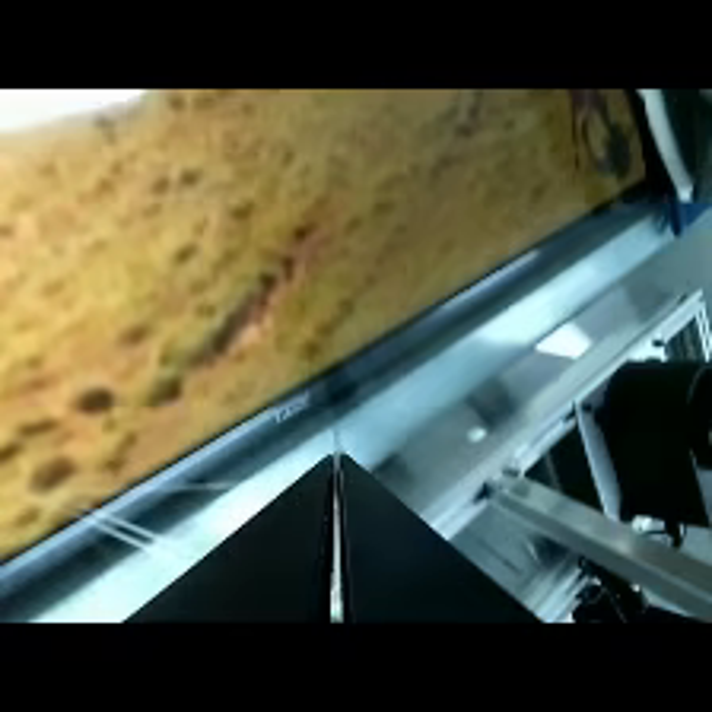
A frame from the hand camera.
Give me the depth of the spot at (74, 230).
Approx. 0.384 meters
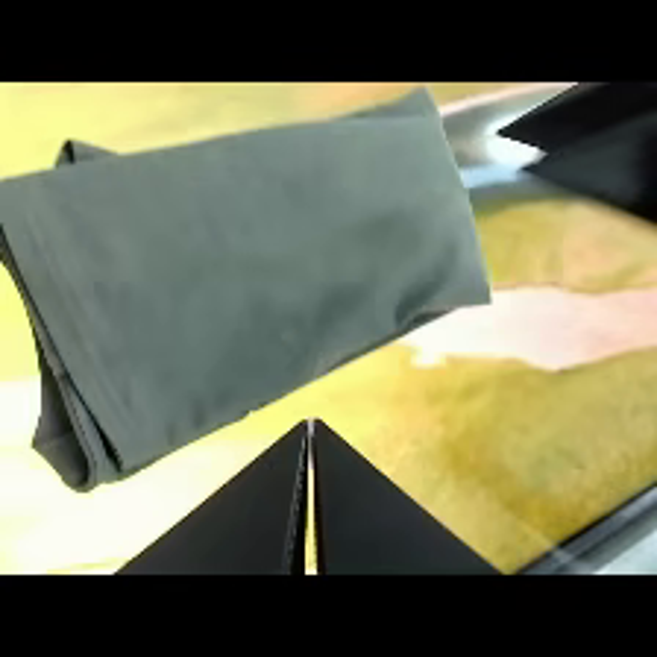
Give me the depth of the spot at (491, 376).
Approx. 0.574 meters
